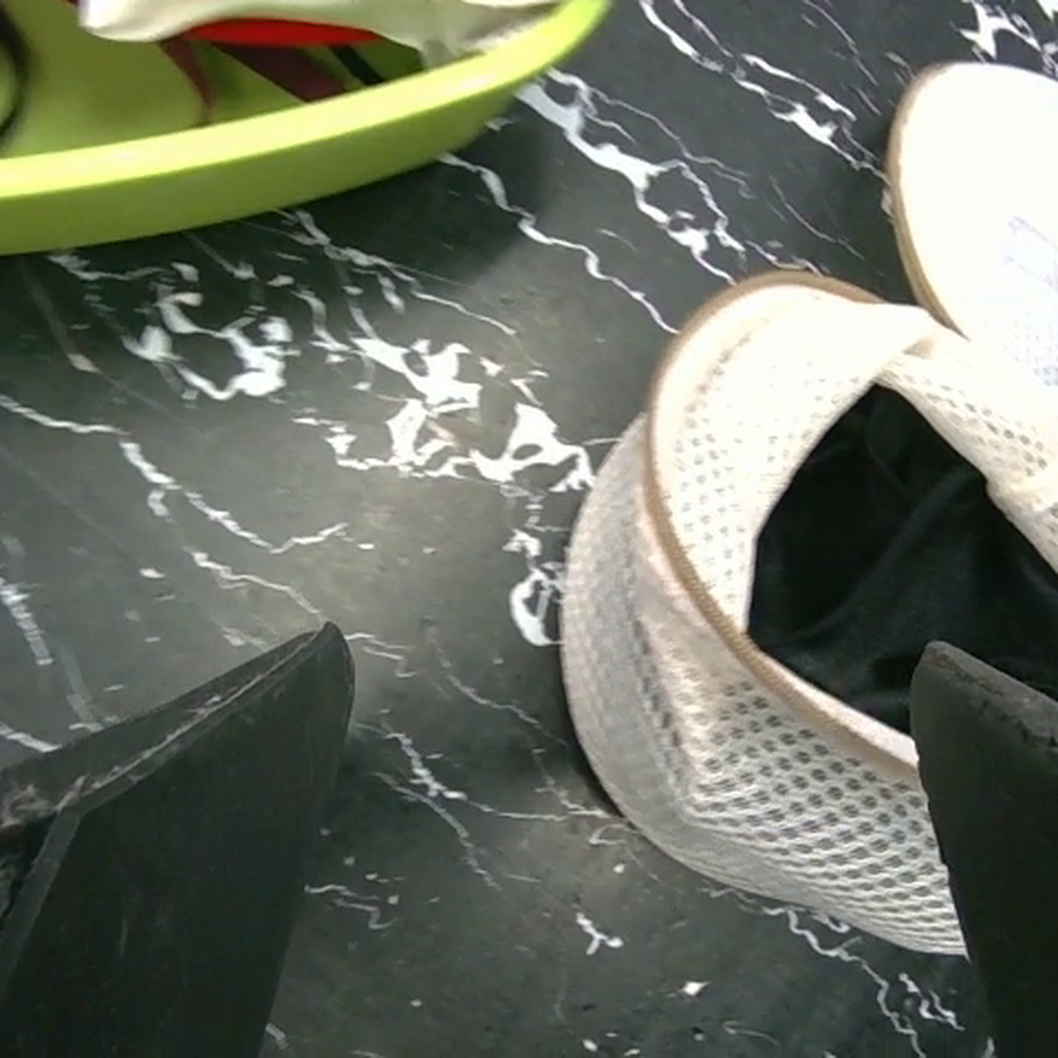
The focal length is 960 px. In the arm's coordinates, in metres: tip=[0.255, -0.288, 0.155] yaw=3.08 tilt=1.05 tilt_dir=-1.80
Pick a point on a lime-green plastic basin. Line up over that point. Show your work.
Lime-green plastic basin: at (157, 181)
Spot straight below the gripper: (502, 670)
Offset right in the image ≈ -0.090 m
Offset up in the image ≈ 0.105 m
Image right, in the arm's axes = (cos(yaw), sin(yaw)) = (cos(3.08), sin(3.08)) = (-0.998, 0.062)
Image up, in the arm's axes = (-sin(yaw), cos(yaw)) = (-0.062, -0.998)
Move = offset right × image right + offset up × image up = -0.090 × (-0.998, 0.062) + 0.105 × (-0.062, -0.998) = (0.083, -0.110) m
Goal = tip + move = (0.255, -0.288) + (0.083, -0.110) = (0.338, -0.398) m
Length of the move = √(0.083² + (-0.110)²) = 0.138 m
Lined up before moving (within 0.02 m)? 0.138 ≥ 0.02, so no
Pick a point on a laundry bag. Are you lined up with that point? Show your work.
Laundry bag: at (761, 776)
Spot straight below the gripper: (502, 670)
Offset right in the image ≈ 0.035 m
Offset up in the image ≈ -0.022 m
Image right, in the arm's axes = (cos(yaw), sin(yaw)) = (cos(3.08), sin(3.08)) = (-0.998, 0.062)
Image up, in the arm's axes = (-sin(yaw), cos(yaw)) = (-0.062, -0.998)
Move = offset right × image right + offset up × image up = 0.035 × (-0.998, 0.062) + (-0.022) × (-0.062, -0.998) = (-0.034, 0.024) m
Goal = tip + move = (0.255, -0.288) + (-0.034, 0.024) = (0.221, -0.264) m
Length of the move = √((-0.034)² + 0.024²) = 0.042 m
Lined up (within 0.02 m)? 0.042 ≥ 0.02, so no
